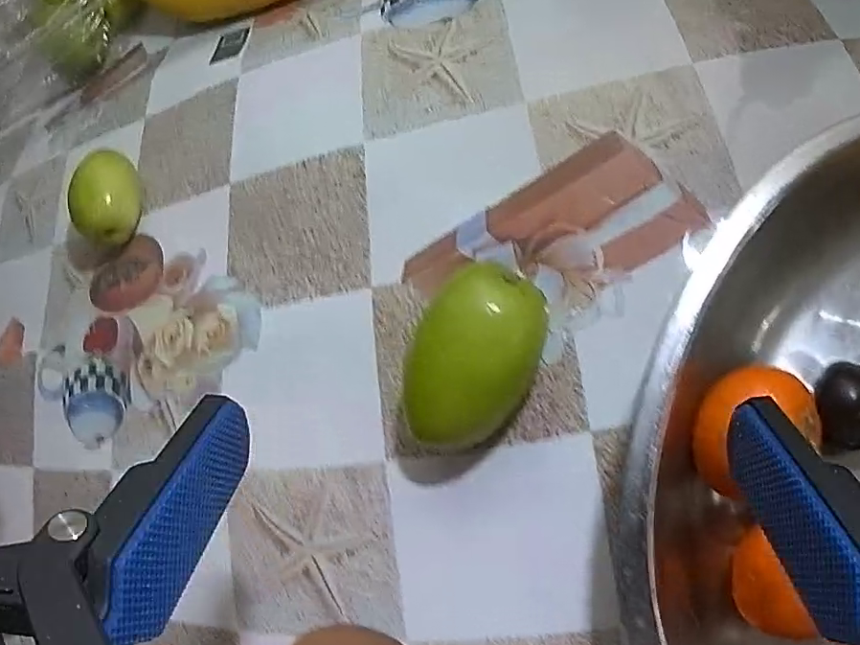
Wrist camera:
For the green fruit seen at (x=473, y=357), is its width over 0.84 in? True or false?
True
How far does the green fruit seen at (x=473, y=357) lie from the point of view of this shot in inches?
About 6.1 in
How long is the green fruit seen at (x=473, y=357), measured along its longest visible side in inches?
About 2.1 in
